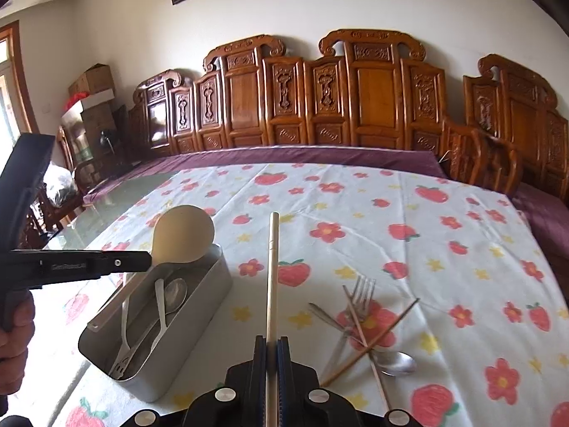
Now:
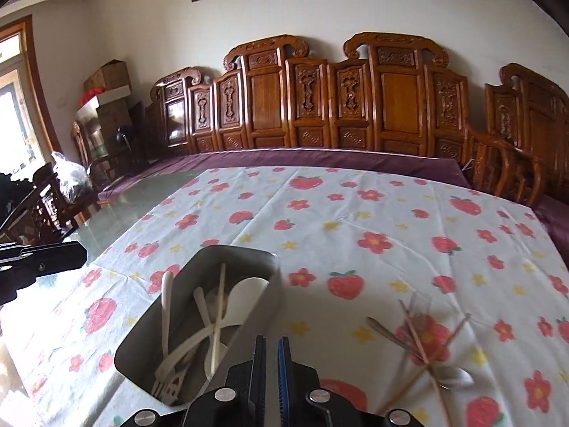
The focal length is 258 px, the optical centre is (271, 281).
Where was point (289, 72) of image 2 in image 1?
[266, 71]
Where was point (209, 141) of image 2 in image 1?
[189, 142]
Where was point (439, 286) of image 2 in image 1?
[390, 272]
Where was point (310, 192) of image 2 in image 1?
[273, 187]
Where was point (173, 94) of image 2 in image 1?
[155, 96]
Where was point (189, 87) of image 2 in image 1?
[170, 89]
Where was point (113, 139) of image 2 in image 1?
[97, 143]
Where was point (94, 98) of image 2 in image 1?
[79, 103]
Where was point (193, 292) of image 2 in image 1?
[154, 283]
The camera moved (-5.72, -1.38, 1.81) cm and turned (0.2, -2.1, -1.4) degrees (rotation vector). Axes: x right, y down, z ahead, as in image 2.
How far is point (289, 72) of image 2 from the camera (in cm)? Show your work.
In image 1: (266, 71)
Lens distortion: too large to triangulate
Depth by eye ≈ 100.9 cm
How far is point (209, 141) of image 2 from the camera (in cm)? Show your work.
In image 1: (189, 142)
Lens distortion: too large to triangulate
Depth by eye ≈ 143.3 cm
